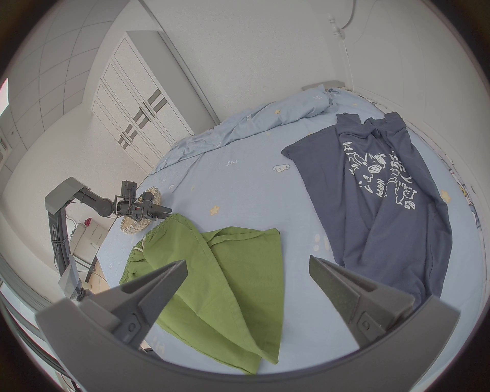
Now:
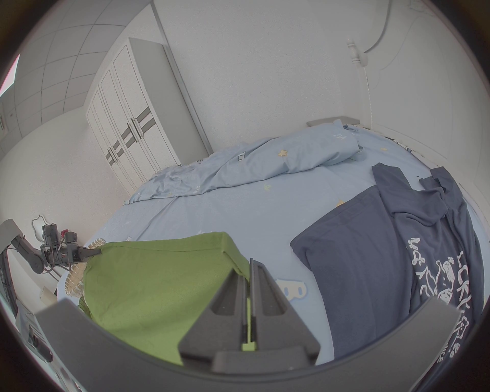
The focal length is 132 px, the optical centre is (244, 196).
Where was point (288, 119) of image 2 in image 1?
[285, 86]
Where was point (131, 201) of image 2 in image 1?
[158, 169]
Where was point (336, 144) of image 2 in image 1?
[314, 102]
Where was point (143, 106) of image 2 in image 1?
[152, 89]
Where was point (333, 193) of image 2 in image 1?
[308, 131]
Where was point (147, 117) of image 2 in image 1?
[158, 97]
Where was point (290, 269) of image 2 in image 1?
[282, 161]
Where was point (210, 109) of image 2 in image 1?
[213, 84]
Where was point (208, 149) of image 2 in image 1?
[215, 120]
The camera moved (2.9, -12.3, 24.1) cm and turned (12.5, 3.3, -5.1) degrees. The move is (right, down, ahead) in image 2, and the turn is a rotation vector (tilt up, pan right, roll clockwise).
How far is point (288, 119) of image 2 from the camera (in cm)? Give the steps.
In image 1: (285, 86)
Lens distortion: too large to triangulate
Depth ≈ 117.1 cm
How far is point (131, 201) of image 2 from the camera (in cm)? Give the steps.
In image 1: (158, 169)
Lens distortion: too large to triangulate
Depth ≈ 87.8 cm
